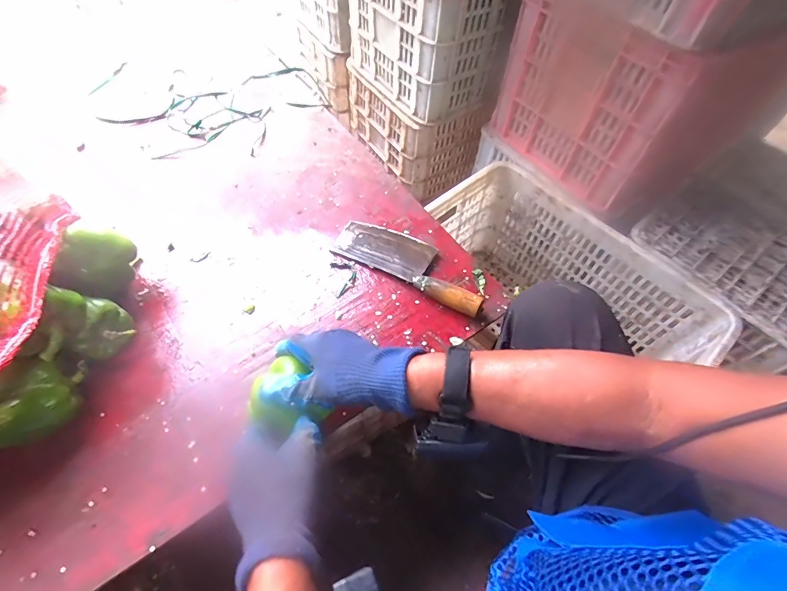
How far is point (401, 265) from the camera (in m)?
0.581
